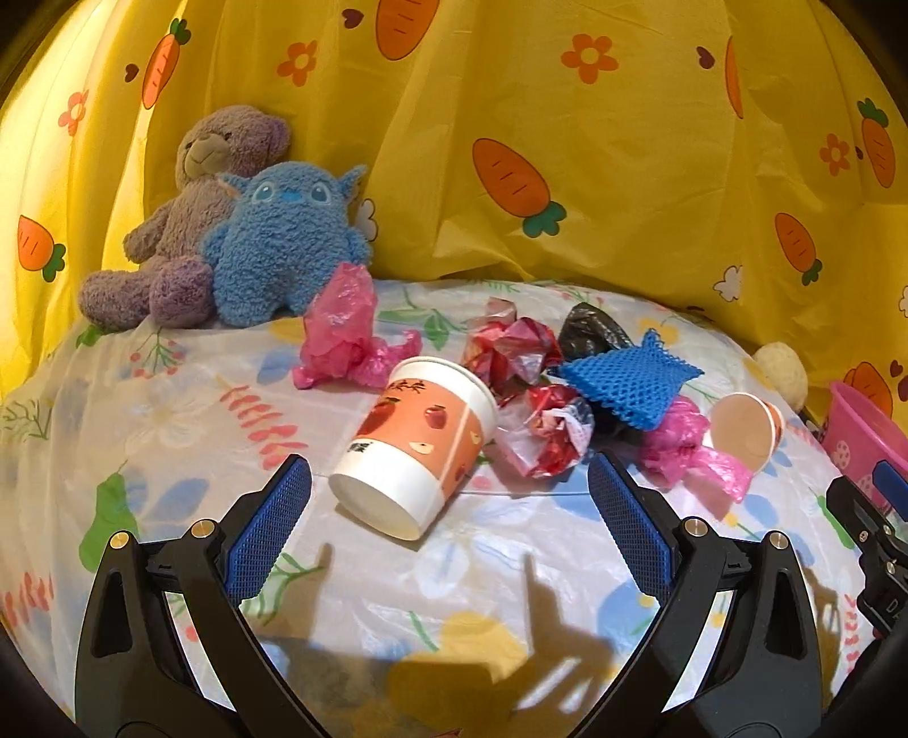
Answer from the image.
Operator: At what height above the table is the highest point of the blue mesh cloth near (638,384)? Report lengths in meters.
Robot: 0.066
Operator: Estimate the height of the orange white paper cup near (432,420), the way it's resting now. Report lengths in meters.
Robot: 0.066
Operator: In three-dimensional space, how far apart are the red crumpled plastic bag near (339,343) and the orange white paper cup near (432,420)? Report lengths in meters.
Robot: 0.112
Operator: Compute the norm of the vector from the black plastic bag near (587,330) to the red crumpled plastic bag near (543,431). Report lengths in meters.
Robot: 0.145
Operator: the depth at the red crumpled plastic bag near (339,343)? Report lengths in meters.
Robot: 0.240
